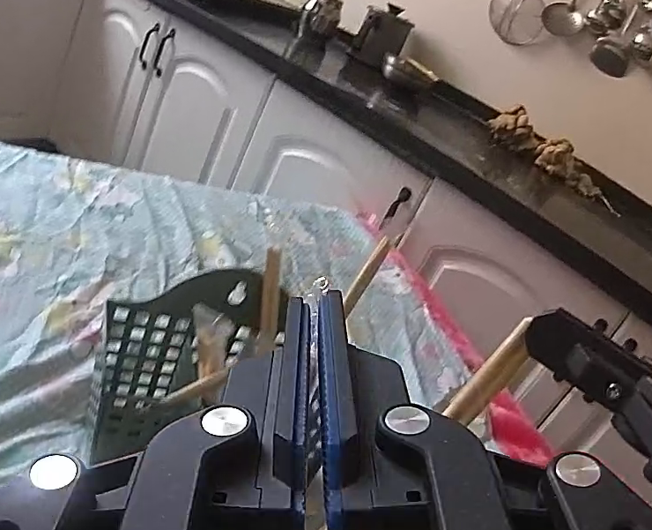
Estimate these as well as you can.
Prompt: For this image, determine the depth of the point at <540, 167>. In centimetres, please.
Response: 113.2cm.

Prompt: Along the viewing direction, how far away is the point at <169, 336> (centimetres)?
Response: 37.0cm.

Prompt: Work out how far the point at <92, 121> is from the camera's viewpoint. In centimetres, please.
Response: 145.4cm.

